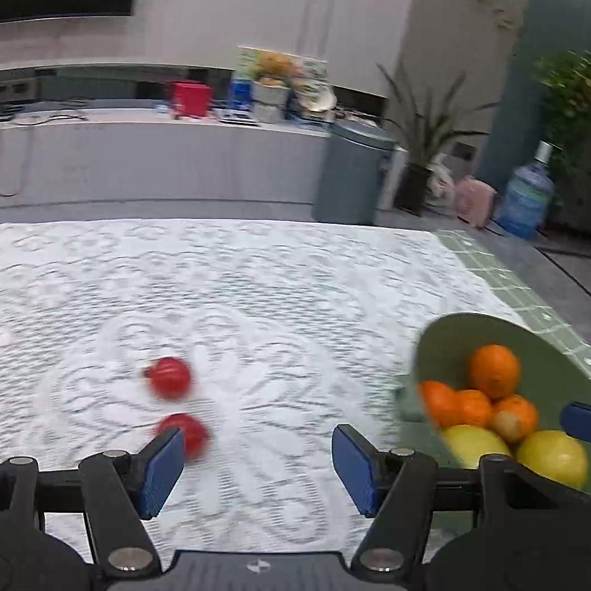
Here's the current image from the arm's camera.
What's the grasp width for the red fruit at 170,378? approximately 1.2 inches
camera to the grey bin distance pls approximately 55.2 inches
